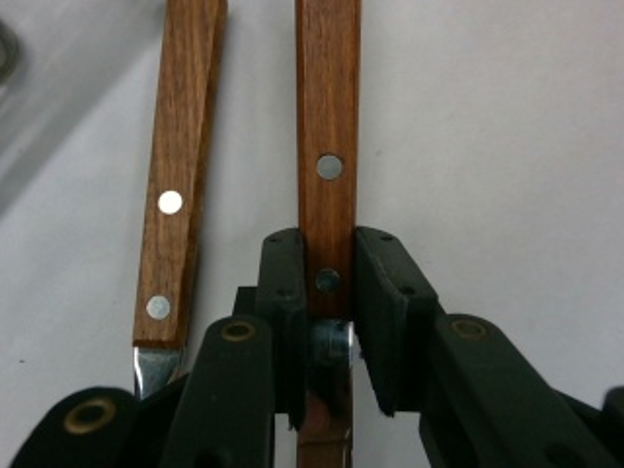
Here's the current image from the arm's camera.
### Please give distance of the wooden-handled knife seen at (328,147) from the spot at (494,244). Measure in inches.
They're about 2.6 in apart.

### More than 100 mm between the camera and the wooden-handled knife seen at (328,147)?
No

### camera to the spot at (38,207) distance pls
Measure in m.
That's 0.116 m.

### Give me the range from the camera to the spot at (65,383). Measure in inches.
Looks like 4.5 in.

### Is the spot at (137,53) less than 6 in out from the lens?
Yes

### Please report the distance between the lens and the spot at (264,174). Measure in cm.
Approximately 12.2 cm.

